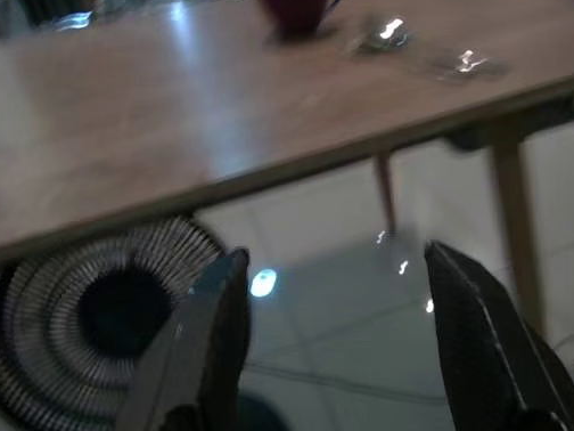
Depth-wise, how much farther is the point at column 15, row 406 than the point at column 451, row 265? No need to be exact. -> 474 millimeters.
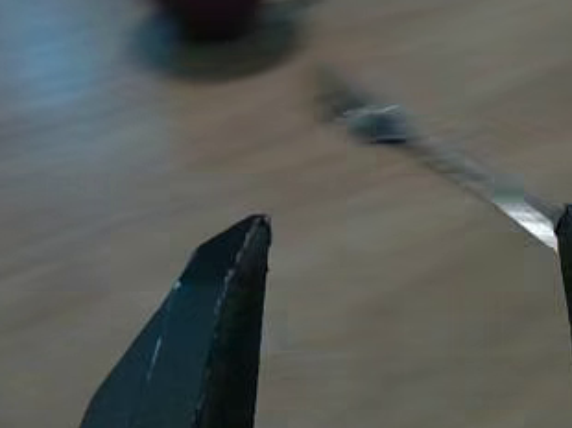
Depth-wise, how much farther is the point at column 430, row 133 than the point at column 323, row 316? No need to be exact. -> 70 millimeters.
